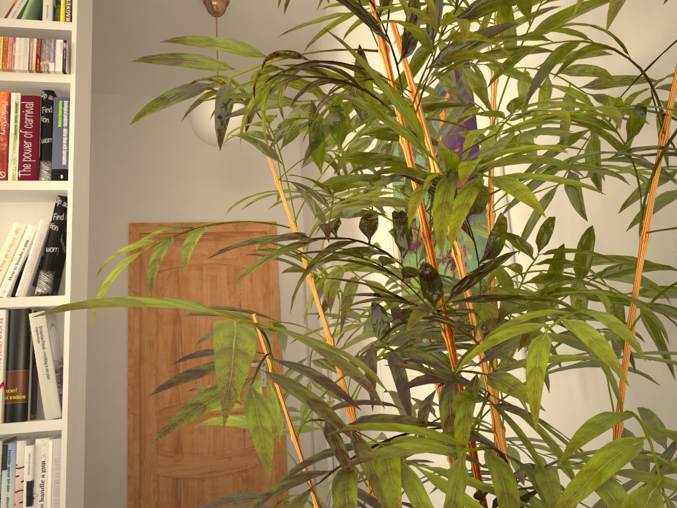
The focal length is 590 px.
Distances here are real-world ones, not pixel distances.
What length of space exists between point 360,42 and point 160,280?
2.05m

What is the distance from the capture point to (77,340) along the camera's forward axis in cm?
184

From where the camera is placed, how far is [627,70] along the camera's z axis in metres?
0.90

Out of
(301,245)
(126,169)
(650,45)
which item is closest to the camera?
(301,245)

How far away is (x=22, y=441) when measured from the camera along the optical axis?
1662 millimetres

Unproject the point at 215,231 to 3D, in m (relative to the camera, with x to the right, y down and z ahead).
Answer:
(-0.80, -0.12, 3.79)

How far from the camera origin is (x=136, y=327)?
11.7ft

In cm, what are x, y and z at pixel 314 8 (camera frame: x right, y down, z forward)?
(-13, -125, 304)

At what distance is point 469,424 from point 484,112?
0.31 m

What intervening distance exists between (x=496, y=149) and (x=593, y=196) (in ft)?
1.37

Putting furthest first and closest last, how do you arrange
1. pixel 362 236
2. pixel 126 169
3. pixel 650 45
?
1. pixel 126 169
2. pixel 362 236
3. pixel 650 45

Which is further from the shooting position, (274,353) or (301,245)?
(274,353)

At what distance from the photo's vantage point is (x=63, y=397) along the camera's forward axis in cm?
169

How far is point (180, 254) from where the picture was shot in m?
3.74

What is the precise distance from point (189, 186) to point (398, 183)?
223 centimetres

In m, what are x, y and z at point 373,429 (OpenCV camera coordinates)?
(0.02, 0.12, 0.40)

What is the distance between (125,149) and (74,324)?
7.39 ft

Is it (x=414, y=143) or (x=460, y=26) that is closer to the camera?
(x=460, y=26)

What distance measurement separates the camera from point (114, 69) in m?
3.53

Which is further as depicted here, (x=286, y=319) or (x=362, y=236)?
(x=286, y=319)

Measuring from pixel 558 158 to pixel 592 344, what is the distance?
2.54 ft

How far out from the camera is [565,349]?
1.07 meters

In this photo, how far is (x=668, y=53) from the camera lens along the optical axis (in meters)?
0.82
